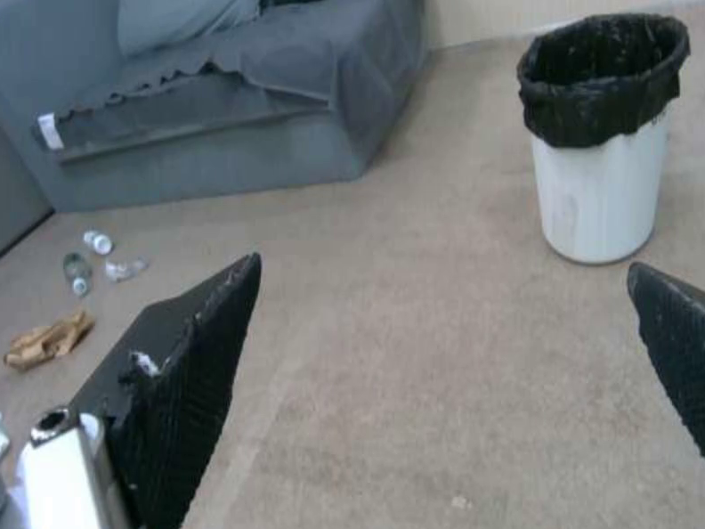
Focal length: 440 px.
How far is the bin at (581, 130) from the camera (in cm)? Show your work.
Real size ~ 21.8 cm
Edges: (525, 119), (665, 148)
Apparent size = sqrt((665 - 525)**2 + (148 - 119)**2) = 143 px
Distance = focal length * real size / apparent size = 440 * 21.8 / 143 = 67.1 cm
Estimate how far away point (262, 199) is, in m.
1.33
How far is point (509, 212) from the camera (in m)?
0.94
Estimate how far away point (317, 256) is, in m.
1.04
